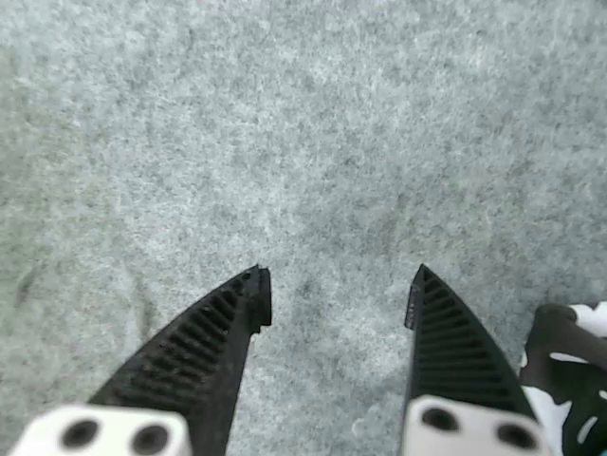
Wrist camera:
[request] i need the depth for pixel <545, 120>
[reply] The camera is 0.127 meters from pixel <545, 120>.
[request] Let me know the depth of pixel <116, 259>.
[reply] 0.142 meters.
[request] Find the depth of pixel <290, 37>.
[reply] About 0.125 meters from the camera.
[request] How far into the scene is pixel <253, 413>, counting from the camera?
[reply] About 0.153 meters.
